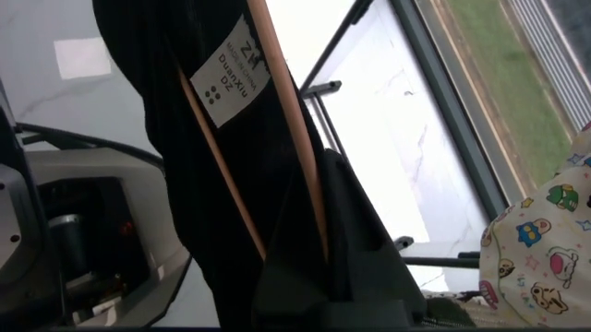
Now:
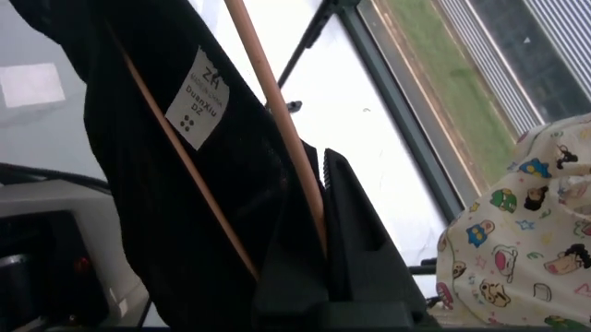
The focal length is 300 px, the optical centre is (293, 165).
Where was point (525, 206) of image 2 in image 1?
[588, 204]
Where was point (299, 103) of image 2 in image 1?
[339, 83]
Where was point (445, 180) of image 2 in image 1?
[487, 171]
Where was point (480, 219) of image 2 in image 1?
[534, 216]
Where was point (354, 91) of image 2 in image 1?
[395, 74]
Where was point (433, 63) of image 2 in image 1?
[485, 45]
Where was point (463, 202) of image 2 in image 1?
[506, 195]
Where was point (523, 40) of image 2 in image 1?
out of view
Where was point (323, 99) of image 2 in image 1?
[362, 80]
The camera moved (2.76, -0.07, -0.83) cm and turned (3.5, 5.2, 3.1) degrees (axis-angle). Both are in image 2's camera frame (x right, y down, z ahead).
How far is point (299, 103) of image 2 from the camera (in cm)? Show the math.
Match in image 1: (339, 83)
Lens distortion: small
Without the rotation = (339, 83) rotated by (-3.5, -5.2, -3.1) degrees = (307, 101)
Parallax in x = 307 - 299 = 8 px, too small to triangulate
Depth: about 127.7 cm
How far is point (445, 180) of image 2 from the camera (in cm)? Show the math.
Match in image 1: (487, 171)
Lens distortion: small
Without the rotation = (487, 171) rotated by (-3.5, -5.2, -3.1) degrees = (451, 179)
Parallax in x = 451 - 445 = 6 px, too small to triangulate
Depth: about 139.7 cm
